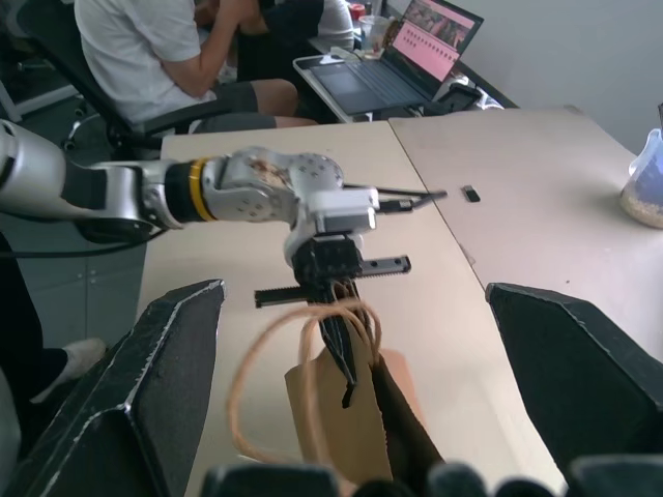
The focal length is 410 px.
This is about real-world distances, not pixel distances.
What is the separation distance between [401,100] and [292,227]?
0.804m

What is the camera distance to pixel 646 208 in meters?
0.534

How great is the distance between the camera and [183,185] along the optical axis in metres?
0.356

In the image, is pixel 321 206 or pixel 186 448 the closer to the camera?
pixel 186 448

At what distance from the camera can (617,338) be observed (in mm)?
69

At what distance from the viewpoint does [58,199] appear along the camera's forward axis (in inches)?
12.46

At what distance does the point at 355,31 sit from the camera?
1411 mm

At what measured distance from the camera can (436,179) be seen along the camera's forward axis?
60.7 centimetres

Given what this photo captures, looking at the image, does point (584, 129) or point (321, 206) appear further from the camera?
point (584, 129)

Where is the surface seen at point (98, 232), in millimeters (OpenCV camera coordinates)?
(-199, -14, 357)

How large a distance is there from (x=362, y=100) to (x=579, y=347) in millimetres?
1029

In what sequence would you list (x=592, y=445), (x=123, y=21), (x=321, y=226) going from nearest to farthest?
1. (x=592, y=445)
2. (x=321, y=226)
3. (x=123, y=21)

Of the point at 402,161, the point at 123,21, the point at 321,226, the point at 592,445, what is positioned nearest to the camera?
the point at 592,445

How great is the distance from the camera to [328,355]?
268 mm

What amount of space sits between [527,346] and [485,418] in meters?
0.303

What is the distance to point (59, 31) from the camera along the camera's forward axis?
928 mm

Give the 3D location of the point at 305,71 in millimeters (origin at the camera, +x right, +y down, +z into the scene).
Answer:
(-60, -483, 1118)

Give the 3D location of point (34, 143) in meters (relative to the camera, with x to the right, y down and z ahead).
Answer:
(-0.217, -0.078, 0.301)

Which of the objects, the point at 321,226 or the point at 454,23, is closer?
the point at 321,226

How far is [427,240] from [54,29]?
0.970m

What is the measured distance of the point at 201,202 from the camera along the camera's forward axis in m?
0.359

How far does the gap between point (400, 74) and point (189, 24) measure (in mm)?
562

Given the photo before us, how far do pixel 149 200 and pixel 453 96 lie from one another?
0.884m
